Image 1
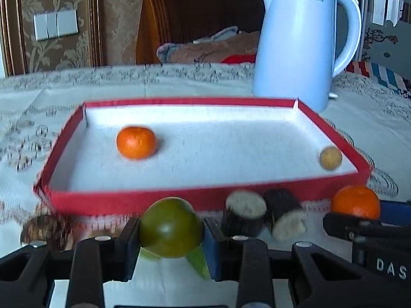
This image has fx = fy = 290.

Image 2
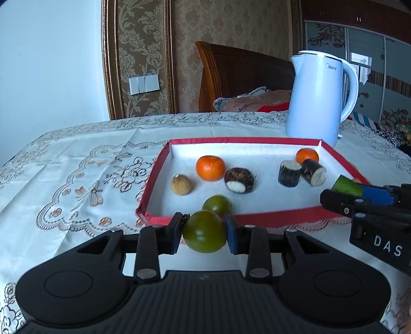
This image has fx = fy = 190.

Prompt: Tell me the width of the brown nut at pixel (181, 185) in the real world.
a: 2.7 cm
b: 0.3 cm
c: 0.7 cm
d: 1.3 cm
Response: a: 2.7 cm

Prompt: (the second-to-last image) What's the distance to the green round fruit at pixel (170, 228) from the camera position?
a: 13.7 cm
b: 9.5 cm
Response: a: 13.7 cm

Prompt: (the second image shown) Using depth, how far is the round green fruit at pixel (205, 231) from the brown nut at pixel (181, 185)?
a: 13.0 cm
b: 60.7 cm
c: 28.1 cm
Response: a: 13.0 cm

